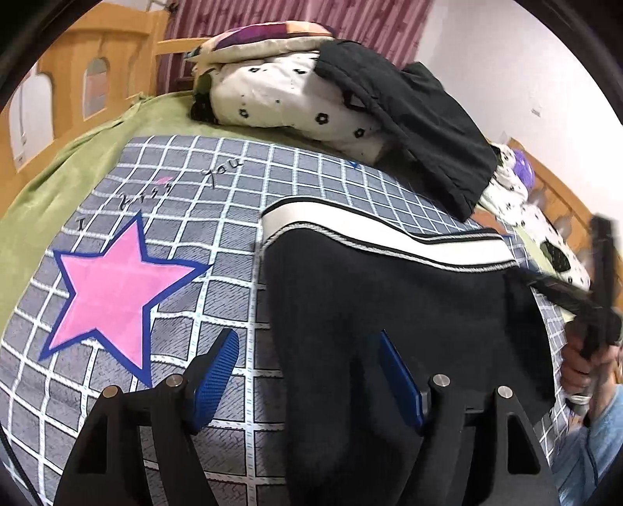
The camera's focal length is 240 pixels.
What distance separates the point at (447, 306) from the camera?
0.178 m

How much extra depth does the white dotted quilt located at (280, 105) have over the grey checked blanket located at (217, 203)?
0.120 m

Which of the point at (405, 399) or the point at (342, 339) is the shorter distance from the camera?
The point at (405, 399)

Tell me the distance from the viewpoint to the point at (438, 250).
0.214 m

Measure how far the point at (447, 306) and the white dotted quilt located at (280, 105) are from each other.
0.438 m

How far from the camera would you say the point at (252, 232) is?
0.243 m

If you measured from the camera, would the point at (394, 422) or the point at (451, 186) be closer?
The point at (394, 422)

